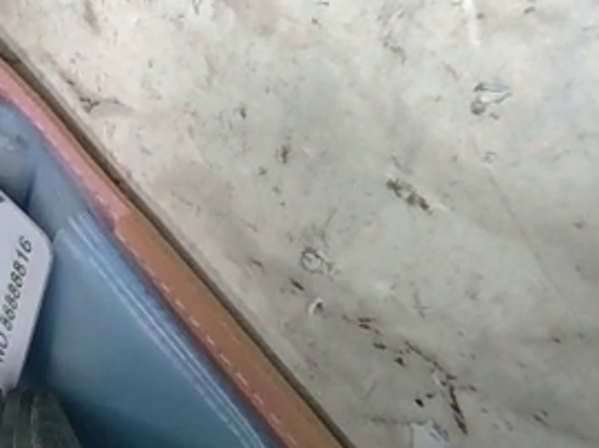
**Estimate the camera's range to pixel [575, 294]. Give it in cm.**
8.8 centimetres

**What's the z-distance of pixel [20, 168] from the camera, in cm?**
12.9 centimetres

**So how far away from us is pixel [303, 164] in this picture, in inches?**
4.1 inches

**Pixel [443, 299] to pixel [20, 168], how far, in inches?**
2.5 inches

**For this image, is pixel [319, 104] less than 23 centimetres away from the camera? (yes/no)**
Yes

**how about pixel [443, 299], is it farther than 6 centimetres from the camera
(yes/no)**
Yes

